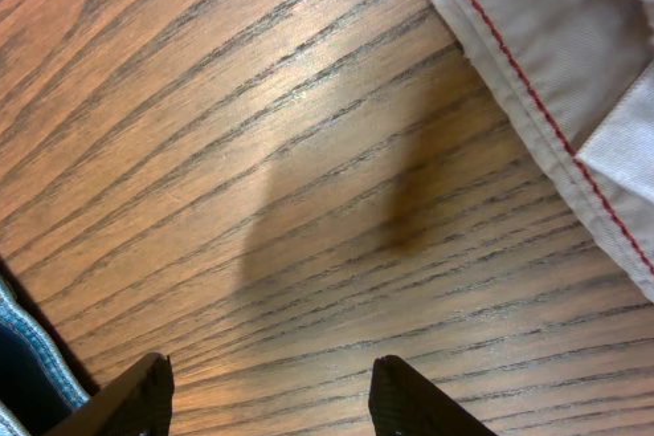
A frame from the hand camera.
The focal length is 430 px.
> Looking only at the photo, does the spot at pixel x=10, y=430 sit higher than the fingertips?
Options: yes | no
no
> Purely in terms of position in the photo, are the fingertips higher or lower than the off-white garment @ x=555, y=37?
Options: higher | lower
lower
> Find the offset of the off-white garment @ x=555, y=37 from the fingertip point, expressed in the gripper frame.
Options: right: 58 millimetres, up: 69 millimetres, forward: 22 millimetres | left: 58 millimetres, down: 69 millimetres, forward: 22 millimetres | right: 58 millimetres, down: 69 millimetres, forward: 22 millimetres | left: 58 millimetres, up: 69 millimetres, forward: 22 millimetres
right: 58 millimetres, up: 69 millimetres, forward: 22 millimetres
